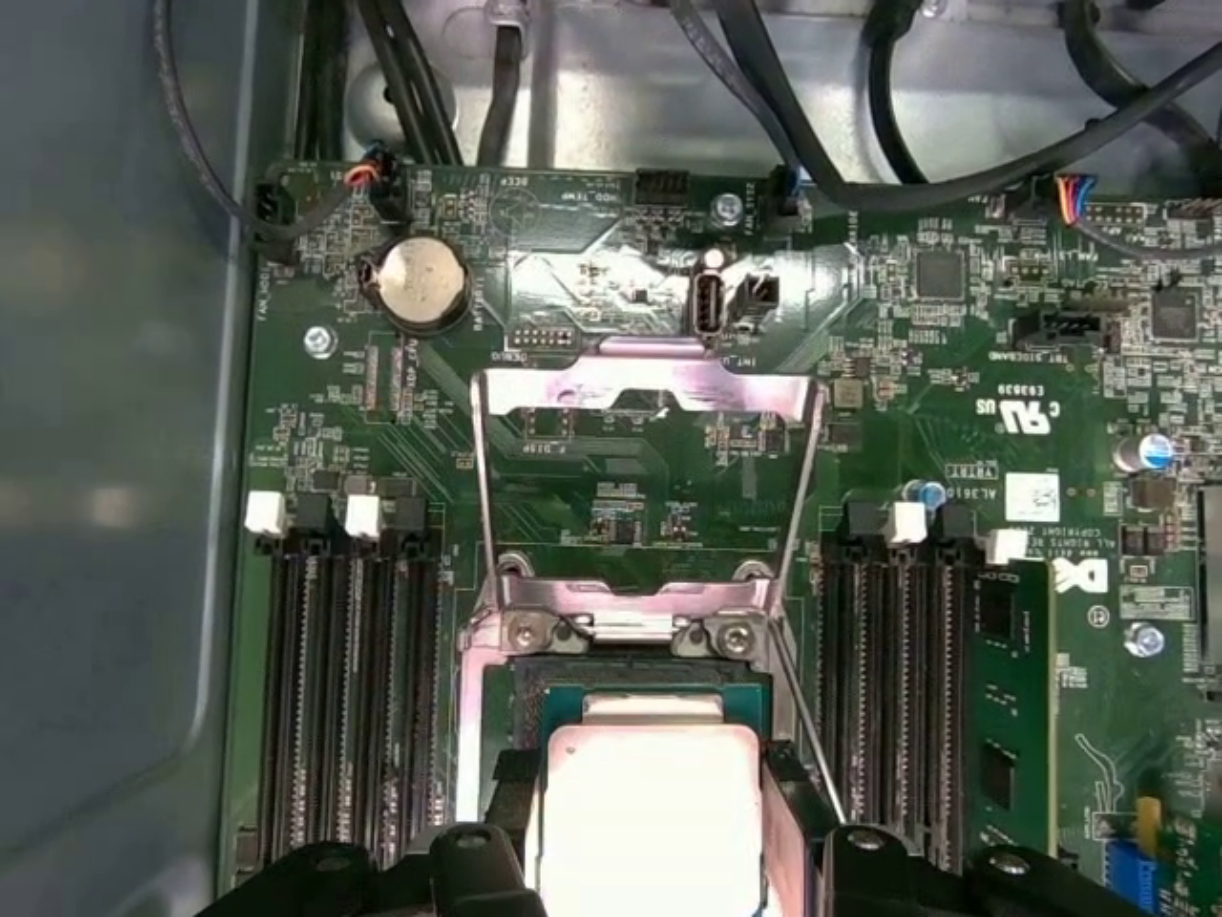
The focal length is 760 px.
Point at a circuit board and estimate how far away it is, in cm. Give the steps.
Pixel: (995, 358)
Edge pixels: (301, 525), (1208, 552)
Apparent size = √((1208 − 301)² + (552 − 525)²) = 907 px
True size ≈ 20.7 cm
Depth = focal length × true size / apparent size = 760 × 20.7 / 907 = 17.3 cm
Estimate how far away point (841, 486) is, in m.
0.177
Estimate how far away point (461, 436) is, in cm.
17.6
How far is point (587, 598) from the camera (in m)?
0.168
